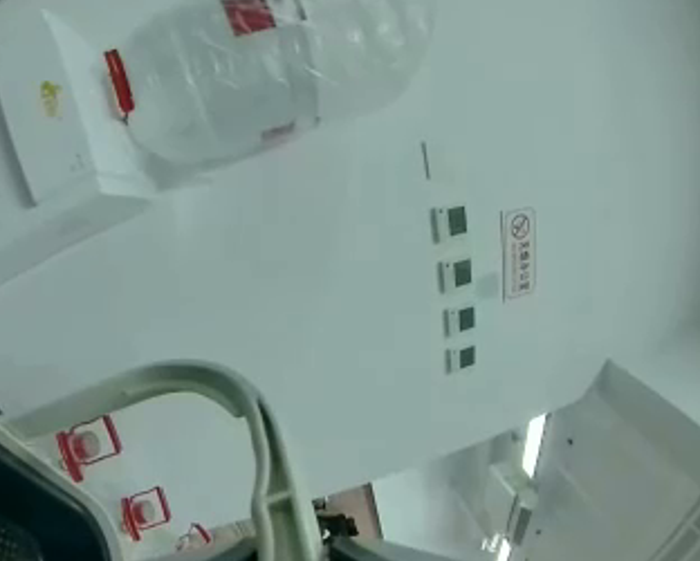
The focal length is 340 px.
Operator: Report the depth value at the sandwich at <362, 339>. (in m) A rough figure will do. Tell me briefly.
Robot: I don't see a sandwich.
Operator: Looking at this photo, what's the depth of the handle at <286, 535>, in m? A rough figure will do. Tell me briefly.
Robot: The camera is 0.08 m from the handle at <286, 535>.
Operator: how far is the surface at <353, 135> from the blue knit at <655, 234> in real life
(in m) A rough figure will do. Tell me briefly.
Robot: I don't see any blue knit in this image.
